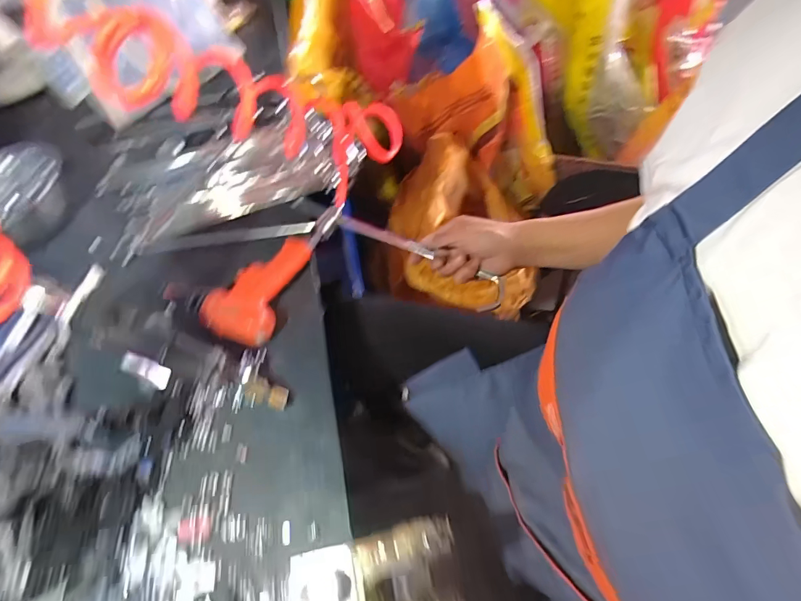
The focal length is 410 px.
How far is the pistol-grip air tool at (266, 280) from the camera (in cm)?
52.1
